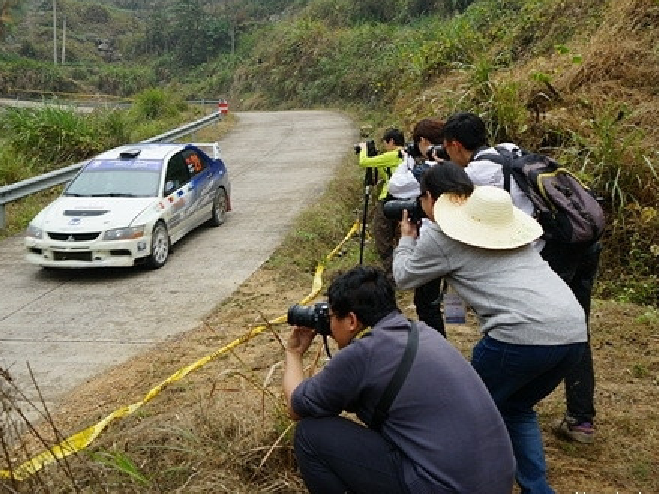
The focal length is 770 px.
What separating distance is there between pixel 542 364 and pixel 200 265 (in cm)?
697

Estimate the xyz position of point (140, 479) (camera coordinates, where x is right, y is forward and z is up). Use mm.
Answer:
(-983, 3986, -1208)

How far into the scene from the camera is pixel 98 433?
5.04 meters

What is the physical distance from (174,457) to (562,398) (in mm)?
2681

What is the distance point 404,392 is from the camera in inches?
119

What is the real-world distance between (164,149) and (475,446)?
8.99 metres

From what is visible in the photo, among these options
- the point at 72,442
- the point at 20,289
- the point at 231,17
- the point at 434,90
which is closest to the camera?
the point at 72,442

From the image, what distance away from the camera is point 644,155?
350 inches

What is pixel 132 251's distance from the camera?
9.38 m

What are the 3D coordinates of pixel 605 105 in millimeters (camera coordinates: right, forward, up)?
(3667, 10352, 1877)

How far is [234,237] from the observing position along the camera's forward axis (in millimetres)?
11212

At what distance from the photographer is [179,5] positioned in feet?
184

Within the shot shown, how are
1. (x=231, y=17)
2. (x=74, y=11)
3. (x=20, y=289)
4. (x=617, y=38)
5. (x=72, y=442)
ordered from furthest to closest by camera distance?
(x=74, y=11), (x=231, y=17), (x=617, y=38), (x=20, y=289), (x=72, y=442)

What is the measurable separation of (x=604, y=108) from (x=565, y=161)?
1.30 m

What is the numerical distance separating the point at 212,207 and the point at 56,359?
5156mm

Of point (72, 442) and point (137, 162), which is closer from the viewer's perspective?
point (72, 442)

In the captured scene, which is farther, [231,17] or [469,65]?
[231,17]

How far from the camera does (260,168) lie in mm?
16803

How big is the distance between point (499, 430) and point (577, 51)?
10.7 metres

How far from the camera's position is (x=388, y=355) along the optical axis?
3071 mm

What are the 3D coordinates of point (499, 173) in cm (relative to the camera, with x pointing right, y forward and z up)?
(96, 441, 42)

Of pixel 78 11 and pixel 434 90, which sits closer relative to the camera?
pixel 434 90

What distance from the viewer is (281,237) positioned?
10965 mm
